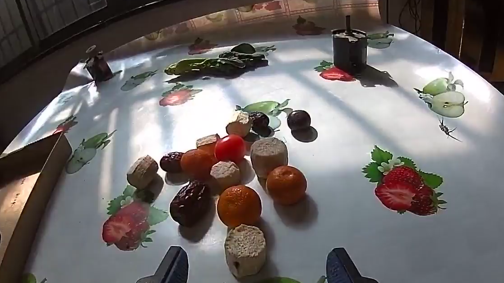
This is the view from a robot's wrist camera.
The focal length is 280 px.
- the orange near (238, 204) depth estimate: 8 inches
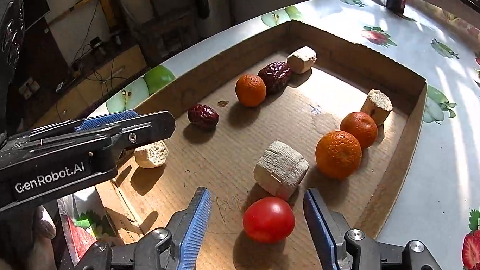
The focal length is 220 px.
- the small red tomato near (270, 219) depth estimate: 5 inches
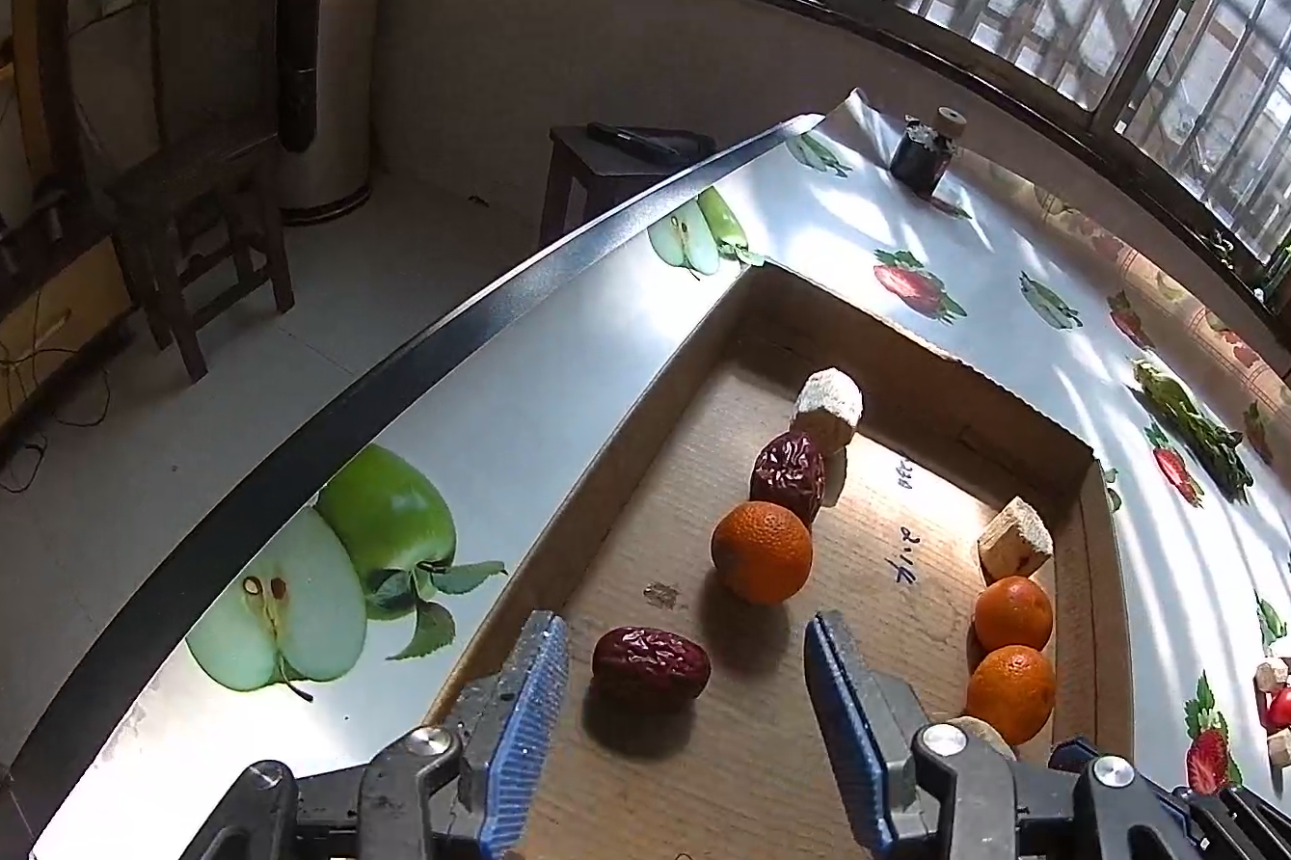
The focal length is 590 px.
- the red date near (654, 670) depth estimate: 6 inches
